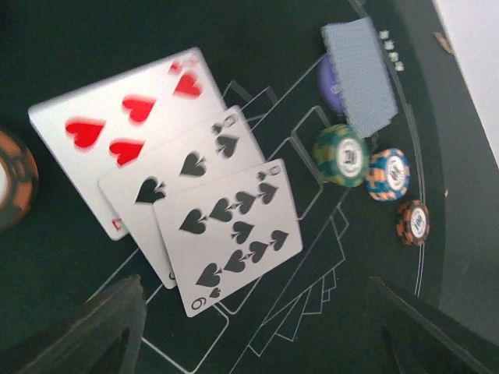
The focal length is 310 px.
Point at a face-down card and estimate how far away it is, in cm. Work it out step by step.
Location: (358, 74)
Edge pixels: (345, 23), (377, 130)
Apparent size = √((377 − 345)² + (130 − 23)²) = 112 px
Actual size ≈ 8.6 cm
Distance = focal length × actual size / apparent size = 310 × 8.6 / 112 = 23.8 cm
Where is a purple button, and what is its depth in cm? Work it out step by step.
Location: (328, 84)
Edge pixels: (320, 60), (337, 114)
Apparent size = √((337 − 320)² + (114 − 60)²) = 57 px
Actual size ≈ 3.9 cm
Distance = focal length × actual size / apparent size = 310 × 3.9 / 57 = 21.2 cm
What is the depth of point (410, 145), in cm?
28.5
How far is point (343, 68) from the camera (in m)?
0.22
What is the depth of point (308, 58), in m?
0.21
